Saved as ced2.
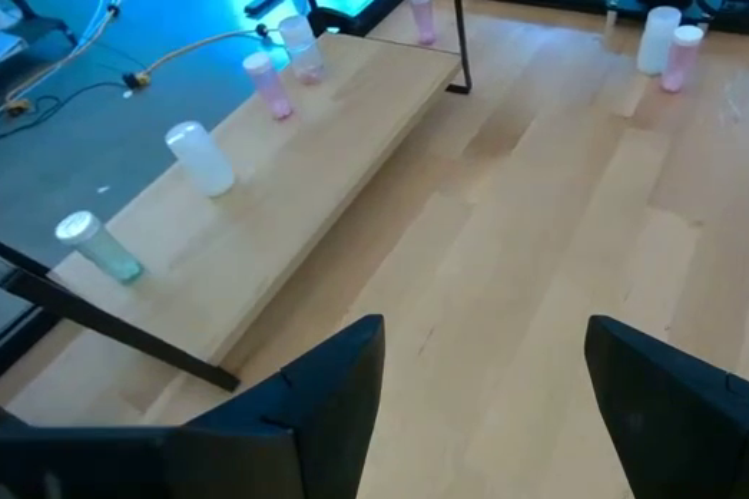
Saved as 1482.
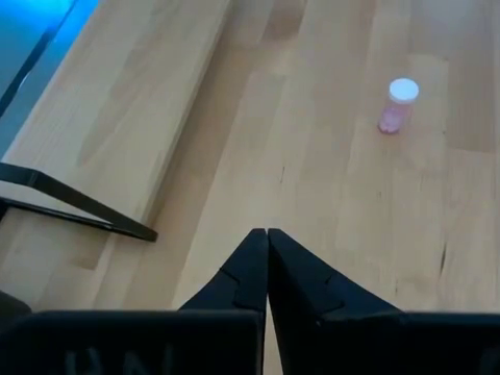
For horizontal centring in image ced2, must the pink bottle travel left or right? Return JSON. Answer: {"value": "right"}
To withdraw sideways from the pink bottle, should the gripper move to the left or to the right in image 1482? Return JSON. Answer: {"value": "left"}
